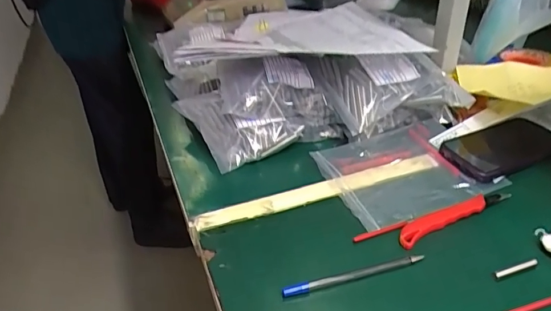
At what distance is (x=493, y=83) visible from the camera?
2.251 ft

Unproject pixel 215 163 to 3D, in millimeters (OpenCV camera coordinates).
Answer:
(-82, 11, 591)

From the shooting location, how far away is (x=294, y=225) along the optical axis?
1.548ft

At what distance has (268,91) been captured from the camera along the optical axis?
0.601m

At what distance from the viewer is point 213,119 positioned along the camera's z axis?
2.012 feet

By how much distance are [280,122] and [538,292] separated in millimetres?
365

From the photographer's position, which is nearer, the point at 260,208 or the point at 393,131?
the point at 260,208

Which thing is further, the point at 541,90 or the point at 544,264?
the point at 541,90

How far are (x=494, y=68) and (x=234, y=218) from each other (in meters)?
0.504

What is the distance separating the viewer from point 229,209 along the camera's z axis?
19.66 inches

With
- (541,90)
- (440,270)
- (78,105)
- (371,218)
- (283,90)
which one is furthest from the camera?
(78,105)

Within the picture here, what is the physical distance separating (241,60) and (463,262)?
1.257 feet

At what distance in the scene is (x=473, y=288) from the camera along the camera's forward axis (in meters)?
0.391

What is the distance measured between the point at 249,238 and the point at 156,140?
1.129m

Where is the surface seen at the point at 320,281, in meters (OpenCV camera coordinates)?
(0.042, 0.117, 0.401)

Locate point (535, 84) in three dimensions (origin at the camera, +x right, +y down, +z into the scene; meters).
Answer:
(0.409, -0.111, 0.680)

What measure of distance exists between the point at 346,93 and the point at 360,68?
1.72 inches

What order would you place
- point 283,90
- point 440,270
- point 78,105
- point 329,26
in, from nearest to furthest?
point 440,270, point 283,90, point 329,26, point 78,105

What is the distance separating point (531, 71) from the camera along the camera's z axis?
68.4 centimetres

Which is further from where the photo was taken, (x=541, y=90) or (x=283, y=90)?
(x=541, y=90)

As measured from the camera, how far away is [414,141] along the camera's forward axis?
0.600m

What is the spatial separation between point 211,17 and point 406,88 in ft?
2.462

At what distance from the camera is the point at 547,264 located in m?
0.415
